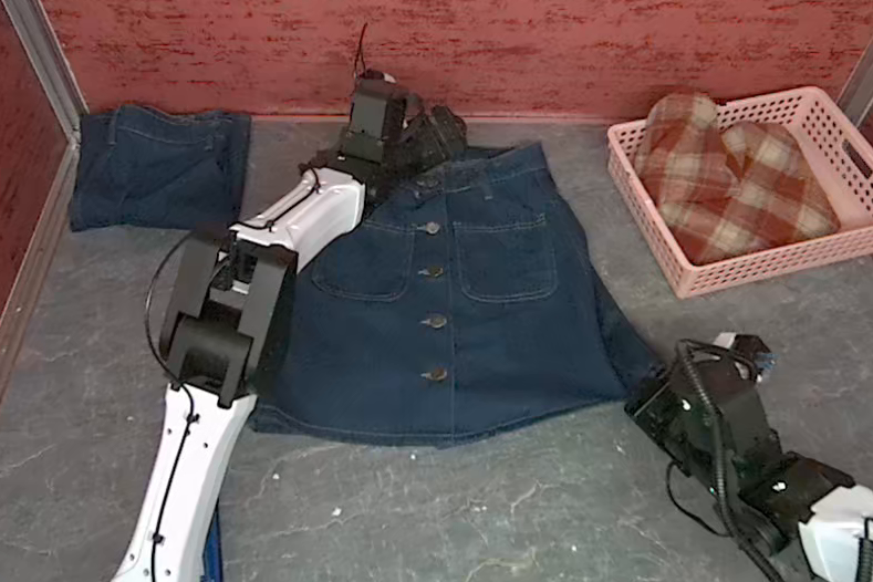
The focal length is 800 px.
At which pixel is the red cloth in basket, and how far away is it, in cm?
(718, 189), 107.1 cm
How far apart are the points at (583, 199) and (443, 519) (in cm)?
49.8
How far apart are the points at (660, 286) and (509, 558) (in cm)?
41.0
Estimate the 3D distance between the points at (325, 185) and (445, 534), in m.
0.392
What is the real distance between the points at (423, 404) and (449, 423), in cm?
3.7
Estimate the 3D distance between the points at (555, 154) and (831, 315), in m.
0.431
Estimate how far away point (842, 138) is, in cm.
114.4
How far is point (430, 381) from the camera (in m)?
0.958
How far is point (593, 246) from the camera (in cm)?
109.2
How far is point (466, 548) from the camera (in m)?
0.843
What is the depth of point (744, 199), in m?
1.114
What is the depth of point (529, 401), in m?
0.919
